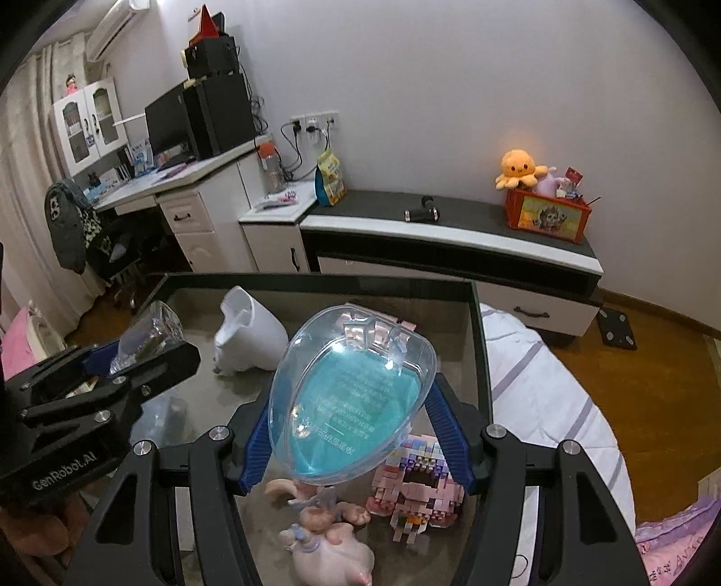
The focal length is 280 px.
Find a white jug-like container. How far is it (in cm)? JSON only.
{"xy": [251, 338], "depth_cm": 17.6}
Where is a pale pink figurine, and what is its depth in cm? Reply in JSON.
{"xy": [321, 532], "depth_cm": 9.5}
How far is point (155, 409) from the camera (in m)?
0.155
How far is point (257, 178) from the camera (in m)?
1.119
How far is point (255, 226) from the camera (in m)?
1.068
